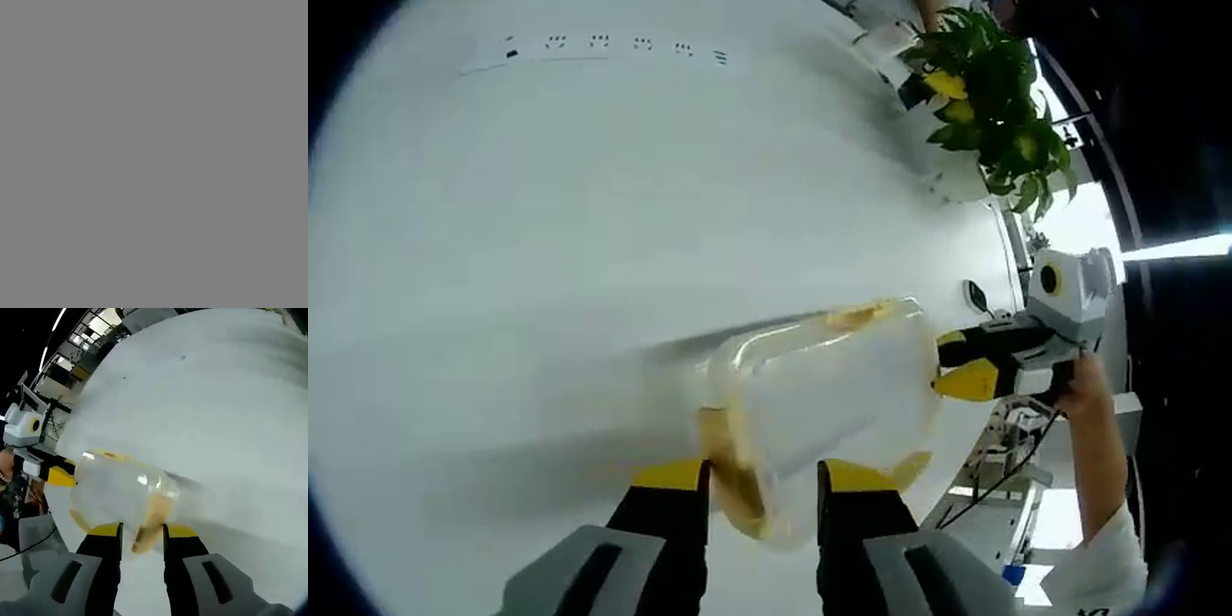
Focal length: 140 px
Query: Given 4 inches, is the point at [225, 422] nearer the camera than that?
Result: No
Query: Work out how far the point at [245, 405] is from the camera's viewpoint.
Result: About 6.2 inches
Query: How far from the yellow latch seen at [146, 542] is the point at [74, 397]?
Result: About 187.5 inches
Query: What's the range from the camera to the yellow latch seen at [146, 542]?
Result: About 4.6 inches
Query: the point at [114, 374] vs the point at [74, 397], which is further away
Result: The point at [74, 397]
